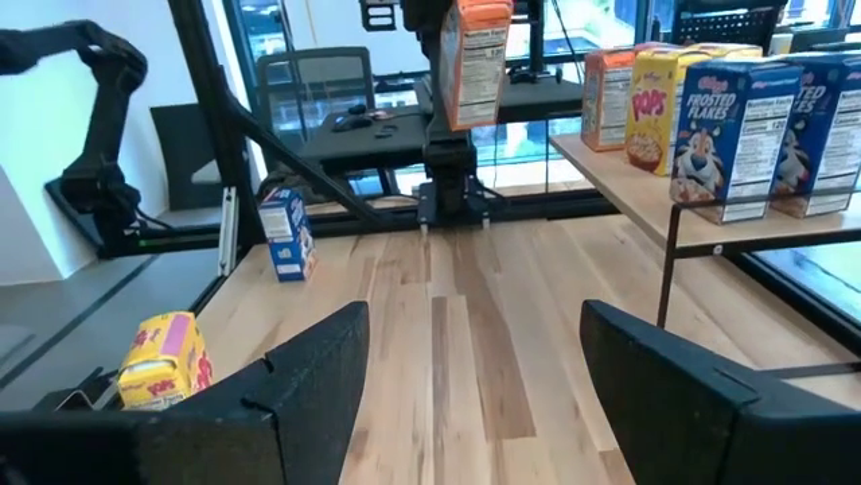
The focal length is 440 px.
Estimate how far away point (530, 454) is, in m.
0.35
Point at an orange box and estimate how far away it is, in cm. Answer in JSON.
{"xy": [608, 61], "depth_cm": 54.6}
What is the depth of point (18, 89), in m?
2.35
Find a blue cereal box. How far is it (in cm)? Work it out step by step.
Location: (740, 89)
Edge pixels: (719, 223), (746, 59)
Size in the image = sqrt((746 - 719)^2 + (223 - 59)^2) = 166 px
Real size ≈ 12.7 cm
Depth = focal length * real size / size in the image = 440 * 12.7 / 166 = 33.7 cm
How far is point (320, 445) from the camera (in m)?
0.08
